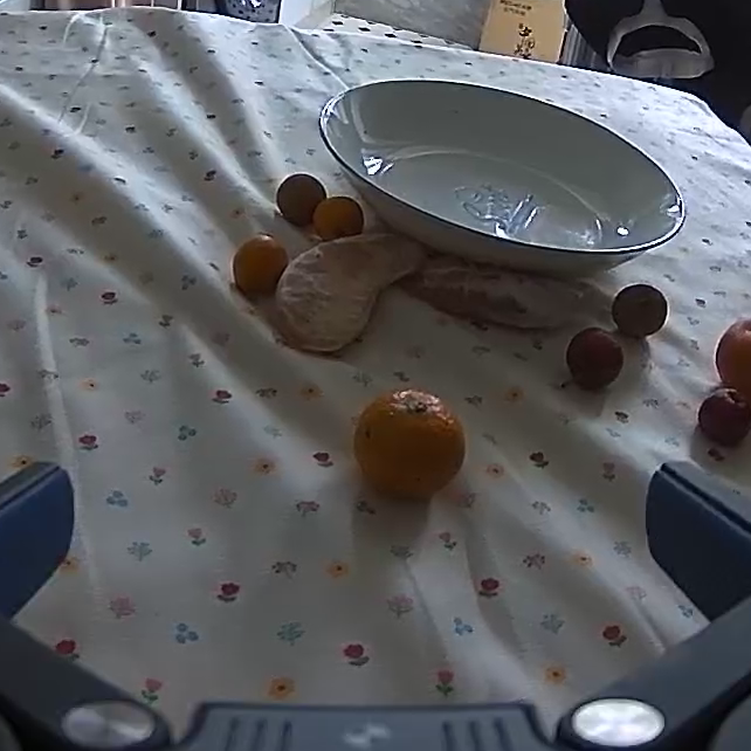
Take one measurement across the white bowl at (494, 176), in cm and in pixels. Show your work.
Real size ≈ 20.1 cm
Edge pixels: (321, 127), (677, 229)
Size in the image = √((677 - 321)² + (229 - 127)²) = 370 px
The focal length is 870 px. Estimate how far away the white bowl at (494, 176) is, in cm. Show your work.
Distance from the camera = focal length · real size / size in the image = 870 · 20.1 / 370 = 47.3 cm
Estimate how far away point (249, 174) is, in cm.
48.3
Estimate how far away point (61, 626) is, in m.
0.24
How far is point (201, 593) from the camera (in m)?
0.26
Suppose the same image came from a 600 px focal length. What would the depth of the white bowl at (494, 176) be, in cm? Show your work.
Distance from the camera = focal length · real size / size in the image = 600 · 20.1 / 370 = 32.6 cm
